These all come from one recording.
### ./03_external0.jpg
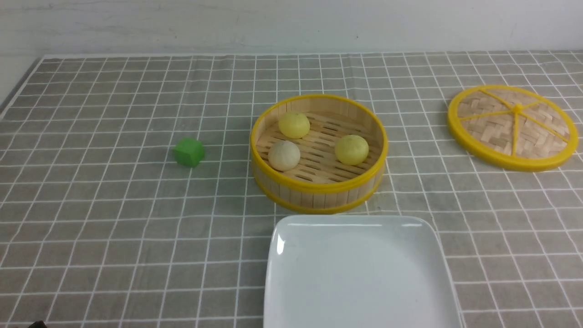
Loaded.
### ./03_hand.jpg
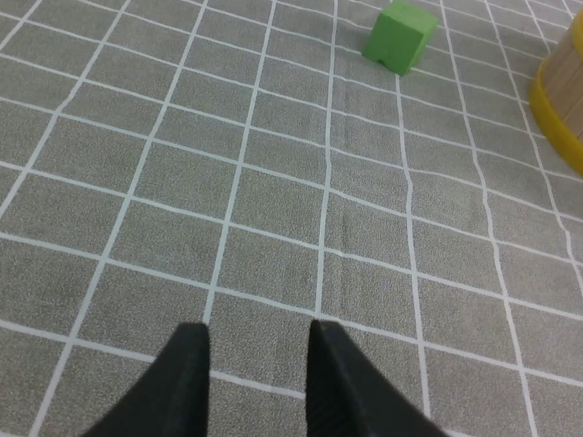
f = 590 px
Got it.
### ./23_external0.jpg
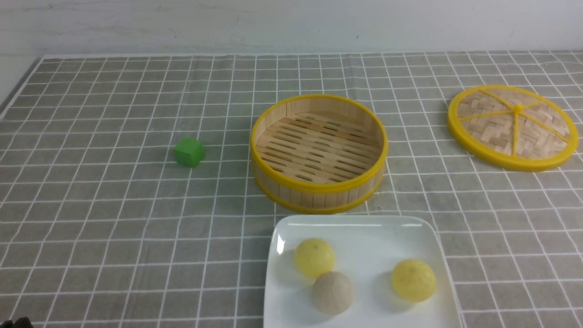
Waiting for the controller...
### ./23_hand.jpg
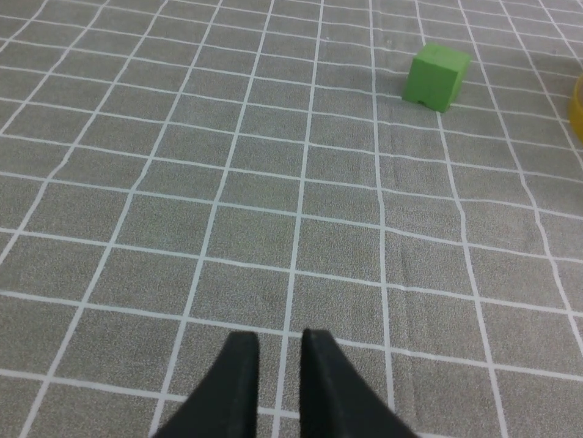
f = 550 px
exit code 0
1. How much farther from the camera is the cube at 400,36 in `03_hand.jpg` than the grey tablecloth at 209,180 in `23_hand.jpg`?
72 millimetres.
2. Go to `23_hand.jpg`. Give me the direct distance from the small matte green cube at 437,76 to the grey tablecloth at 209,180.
196 millimetres.
